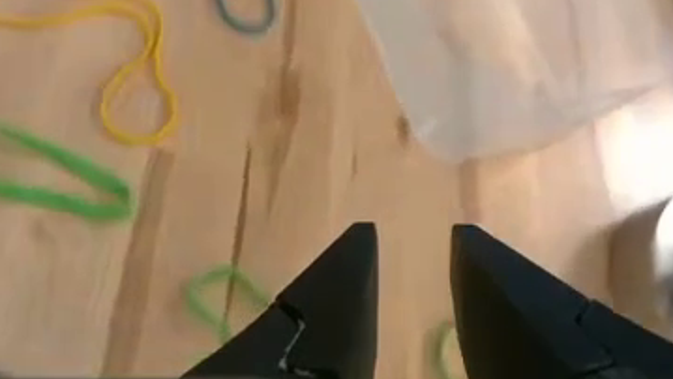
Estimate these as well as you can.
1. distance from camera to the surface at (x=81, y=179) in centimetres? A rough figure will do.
27 centimeters.
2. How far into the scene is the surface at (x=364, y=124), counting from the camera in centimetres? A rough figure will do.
33 centimeters.
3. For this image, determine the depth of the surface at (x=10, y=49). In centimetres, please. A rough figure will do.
28 centimeters.
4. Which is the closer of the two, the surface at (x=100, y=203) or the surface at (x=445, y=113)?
The surface at (x=100, y=203).
